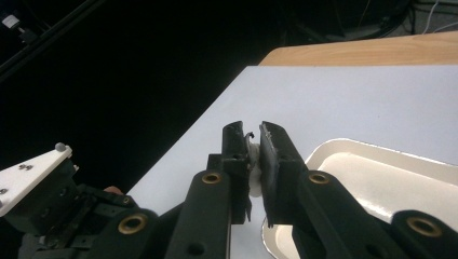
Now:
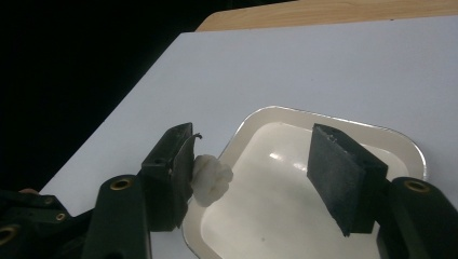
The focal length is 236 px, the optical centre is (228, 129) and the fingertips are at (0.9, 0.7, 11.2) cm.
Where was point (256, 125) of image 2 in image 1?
[326, 153]
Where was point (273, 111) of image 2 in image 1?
[343, 143]
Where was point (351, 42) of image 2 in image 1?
[419, 84]
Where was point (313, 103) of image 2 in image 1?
[381, 138]
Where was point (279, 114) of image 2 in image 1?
[348, 146]
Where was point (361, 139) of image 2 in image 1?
[431, 174]
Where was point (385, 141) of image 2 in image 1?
[455, 178]
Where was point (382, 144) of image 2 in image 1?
[454, 180]
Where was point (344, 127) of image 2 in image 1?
[413, 162]
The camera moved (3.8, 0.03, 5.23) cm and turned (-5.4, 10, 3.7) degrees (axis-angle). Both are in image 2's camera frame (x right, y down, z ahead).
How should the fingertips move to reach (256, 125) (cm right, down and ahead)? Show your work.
Same point in image 1: (326, 153)
Lens distortion: small
Without the rotation = (326, 153) rotated by (5.4, -10, -3.7) degrees = (281, 125)
Shift in x = 281 - 256 = 25 px
Pixels from centre = 281 - 228 = 53 px
Depth = (focal length * move right - pixels from centre * move ahead) / shift = (236 * 3.8 - 53 * 5.23) / 25 = (896.8 - 277.19) / 25 = 619.61 / 25 = 24.8 cm
Right of the camera = (x - centre x) * depth / focal length = (256 - 228) * 24.8 / 236 = 2.9 cm
Down from the camera = (y - centre y) * depth / focal length = (125 - 129) * 24.8 / 236 = -0.4 cm
From the fingertips = (right, down, depth) - fingertips = (2.9, -0.4, 24.8) - (0.9, 0.7, 11.2) = (2.0, -1.1, 13.6) cm
Between the fingers? no
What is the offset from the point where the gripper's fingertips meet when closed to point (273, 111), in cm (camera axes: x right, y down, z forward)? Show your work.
Same point in image 1: (343, 143)
Lens distortion: small
Without the rotation = (343, 143) rotated by (5.4, -10, -3.7) degrees = (296, 115)
Shift in x = 296 - 273 = 23 px
Pixels from centre = 296 - 228 = 68 px
Depth = (focal length * move right - pixels from centre * move ahead) / shift = (236 * 3.8 - 68 * 5.23) / 23 = (896.8 - 355.64) / 23 = 541.16 / 23 = 23.5 cm
Right of the camera = (x - centre x) * depth / focal length = (273 - 228) * 23.5 / 236 = 4.5 cm
Down from the camera = (y - centre y) * depth / focal length = (111 - 129) * 23.5 / 236 = -1.8 cm
From the fingertips = (right, down, depth) - fingertips = (4.5, -1.8, 23.5) - (0.9, 0.7, 11.2) = (3.6, -2.5, 12.3) cm
Between the fingers? no
